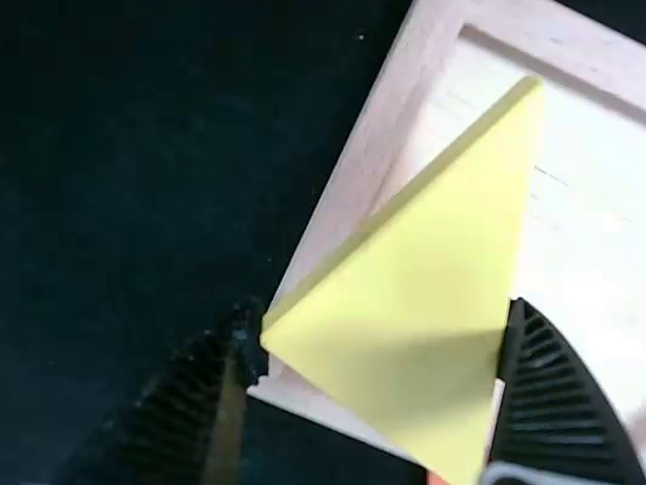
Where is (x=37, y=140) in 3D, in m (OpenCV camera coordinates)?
(-0.072, -0.026, 0.139)

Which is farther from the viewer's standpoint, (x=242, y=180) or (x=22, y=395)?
(x=22, y=395)

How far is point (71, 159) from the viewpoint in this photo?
0.141m

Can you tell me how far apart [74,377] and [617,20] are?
0.586 ft

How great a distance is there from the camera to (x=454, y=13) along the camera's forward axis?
0.122 meters

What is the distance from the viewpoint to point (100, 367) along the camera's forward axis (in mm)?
173

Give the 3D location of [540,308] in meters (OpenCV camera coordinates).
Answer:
(0.063, 0.019, 0.159)

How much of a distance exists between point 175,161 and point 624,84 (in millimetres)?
109

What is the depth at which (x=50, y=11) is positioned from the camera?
12.5 cm

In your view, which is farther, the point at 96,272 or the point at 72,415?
the point at 72,415

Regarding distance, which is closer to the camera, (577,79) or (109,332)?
(577,79)

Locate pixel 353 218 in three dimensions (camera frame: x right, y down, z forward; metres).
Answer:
(0.008, -0.006, 0.147)

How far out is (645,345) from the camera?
0.535ft

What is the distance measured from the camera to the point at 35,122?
137 mm

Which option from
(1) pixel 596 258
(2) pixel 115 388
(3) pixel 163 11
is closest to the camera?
(3) pixel 163 11

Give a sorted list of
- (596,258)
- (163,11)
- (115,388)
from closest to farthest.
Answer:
(163,11) < (596,258) < (115,388)

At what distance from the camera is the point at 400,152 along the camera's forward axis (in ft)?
0.452

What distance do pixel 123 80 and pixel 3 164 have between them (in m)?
0.041

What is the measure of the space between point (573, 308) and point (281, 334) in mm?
90

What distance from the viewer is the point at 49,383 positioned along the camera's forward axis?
177mm

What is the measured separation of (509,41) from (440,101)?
19 mm

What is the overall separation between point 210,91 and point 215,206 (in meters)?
0.030

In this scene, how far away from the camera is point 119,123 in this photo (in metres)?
0.137
